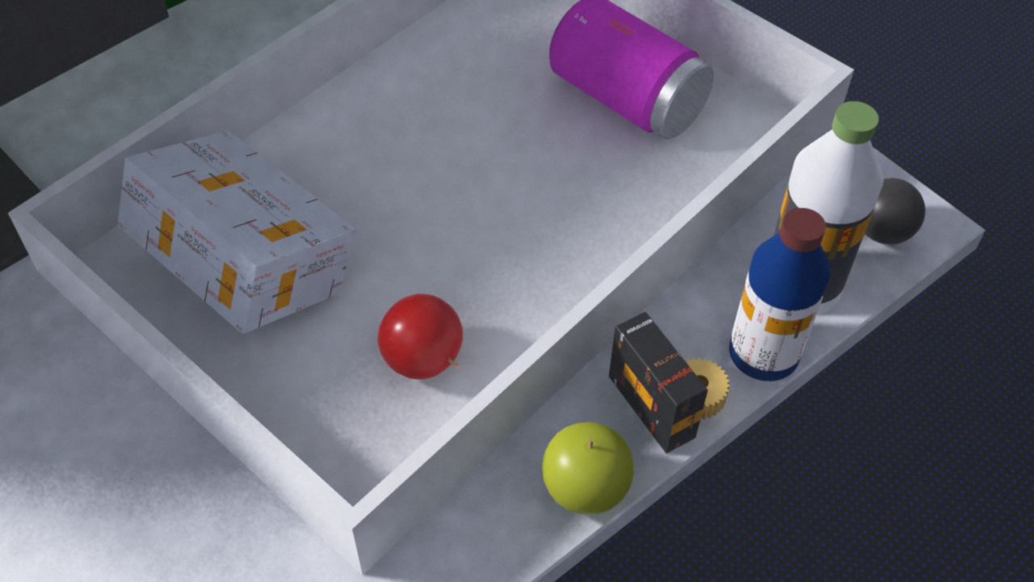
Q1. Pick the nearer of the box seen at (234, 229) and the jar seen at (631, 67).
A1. box

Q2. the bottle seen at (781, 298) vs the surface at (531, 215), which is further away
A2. surface at (531, 215)

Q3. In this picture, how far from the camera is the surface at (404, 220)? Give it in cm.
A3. 105.0

